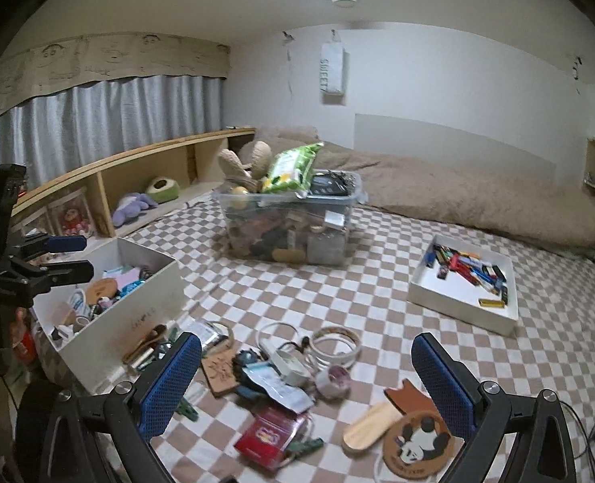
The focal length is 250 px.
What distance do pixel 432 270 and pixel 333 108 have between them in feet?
3.337

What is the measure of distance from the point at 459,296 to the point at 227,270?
23.25 inches

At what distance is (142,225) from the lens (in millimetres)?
831

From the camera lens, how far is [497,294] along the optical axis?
18.53 inches

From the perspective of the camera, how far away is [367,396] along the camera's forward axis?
30.1cm

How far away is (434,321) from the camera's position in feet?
1.417

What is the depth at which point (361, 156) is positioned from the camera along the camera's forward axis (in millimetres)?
1108

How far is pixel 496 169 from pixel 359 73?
2.800ft

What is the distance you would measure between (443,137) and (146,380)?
134.3cm

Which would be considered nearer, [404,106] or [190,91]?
[404,106]

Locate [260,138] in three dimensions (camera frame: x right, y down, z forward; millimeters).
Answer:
(-202, -559, 1244)

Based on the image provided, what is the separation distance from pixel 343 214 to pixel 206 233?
18.81 inches

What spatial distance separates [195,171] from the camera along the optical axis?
1.333 meters

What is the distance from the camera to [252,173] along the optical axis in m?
0.612

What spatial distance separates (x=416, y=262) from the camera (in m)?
0.637

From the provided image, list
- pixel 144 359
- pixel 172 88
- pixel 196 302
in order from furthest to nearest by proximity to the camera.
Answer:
pixel 172 88 > pixel 196 302 > pixel 144 359

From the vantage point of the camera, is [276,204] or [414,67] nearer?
[276,204]

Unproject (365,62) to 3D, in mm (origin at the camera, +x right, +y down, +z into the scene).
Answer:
(334, -942, 1003)

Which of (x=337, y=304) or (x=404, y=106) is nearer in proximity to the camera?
(x=337, y=304)

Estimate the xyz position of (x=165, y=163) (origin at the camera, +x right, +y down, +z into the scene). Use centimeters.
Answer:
(-69.1, -42.1, 112.5)

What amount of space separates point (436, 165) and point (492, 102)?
51.6 cm

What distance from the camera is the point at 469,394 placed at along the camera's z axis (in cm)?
5.4

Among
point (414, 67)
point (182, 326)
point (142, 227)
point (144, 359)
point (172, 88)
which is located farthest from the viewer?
point (172, 88)
